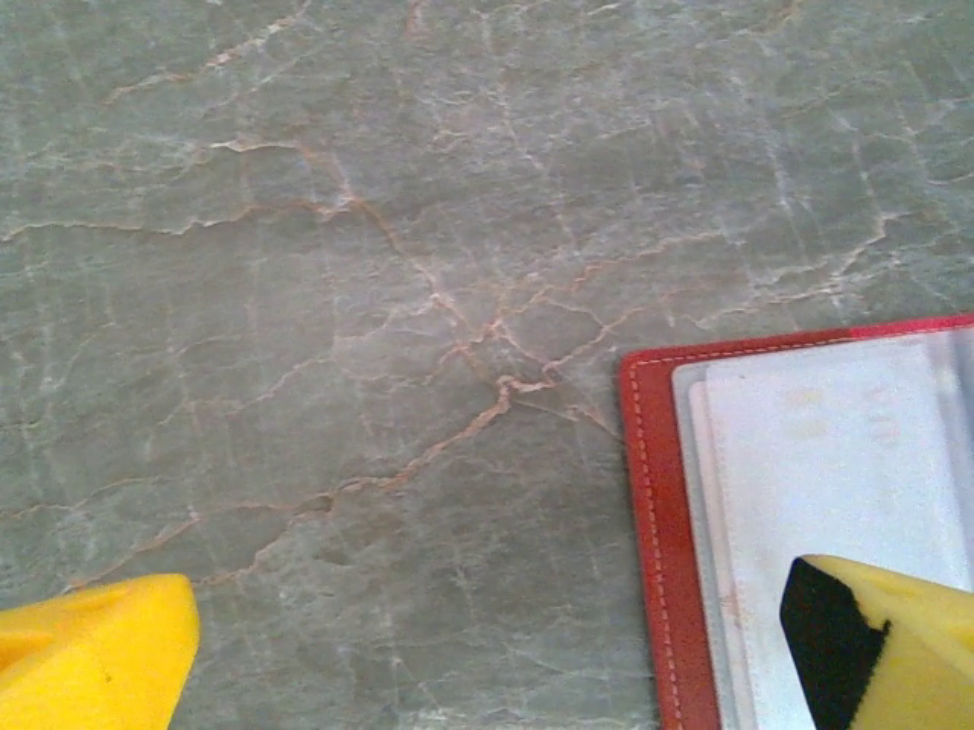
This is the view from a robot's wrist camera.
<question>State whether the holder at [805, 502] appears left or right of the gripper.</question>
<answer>Right.</answer>
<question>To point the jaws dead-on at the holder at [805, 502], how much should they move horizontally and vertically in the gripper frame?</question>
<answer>79 mm right, 23 mm down.</answer>
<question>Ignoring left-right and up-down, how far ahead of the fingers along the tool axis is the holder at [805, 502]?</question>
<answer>50 mm.</answer>
